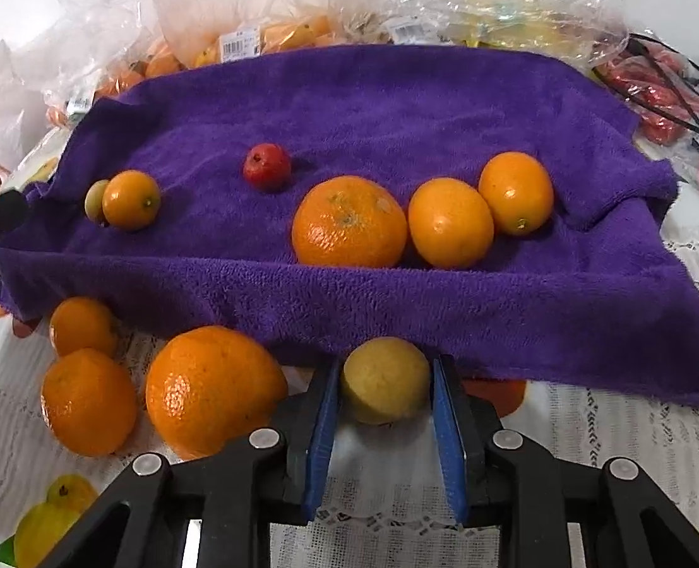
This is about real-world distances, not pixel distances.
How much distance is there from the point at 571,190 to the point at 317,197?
11.3 cm

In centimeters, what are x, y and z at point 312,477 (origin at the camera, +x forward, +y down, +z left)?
(7.1, 3.9, 0.8)

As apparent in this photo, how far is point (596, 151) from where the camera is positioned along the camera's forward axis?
5.46 inches

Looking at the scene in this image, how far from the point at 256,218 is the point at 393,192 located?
0.221ft

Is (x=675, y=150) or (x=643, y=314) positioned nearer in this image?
(x=643, y=314)

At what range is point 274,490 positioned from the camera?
68 millimetres

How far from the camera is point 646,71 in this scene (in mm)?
194

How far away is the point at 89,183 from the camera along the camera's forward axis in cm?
21.7

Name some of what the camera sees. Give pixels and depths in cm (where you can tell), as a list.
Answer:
- yellow fruit [384,387]: 10.2 cm
- lace tablecloth [573,427]
- purple towel [378,103]: 23.7 cm

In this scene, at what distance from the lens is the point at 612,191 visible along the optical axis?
0.122m

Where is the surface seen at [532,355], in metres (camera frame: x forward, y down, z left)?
(0.110, 0.023, -0.056)

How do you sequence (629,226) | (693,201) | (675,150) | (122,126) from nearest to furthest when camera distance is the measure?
(629,226), (693,201), (675,150), (122,126)

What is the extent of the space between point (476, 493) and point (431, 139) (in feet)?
0.610

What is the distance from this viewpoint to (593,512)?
0.186ft

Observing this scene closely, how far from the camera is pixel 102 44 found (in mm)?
245

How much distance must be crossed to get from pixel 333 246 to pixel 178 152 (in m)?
0.178

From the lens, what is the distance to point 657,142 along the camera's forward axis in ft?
0.621

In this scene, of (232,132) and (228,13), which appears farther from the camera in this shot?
(228,13)
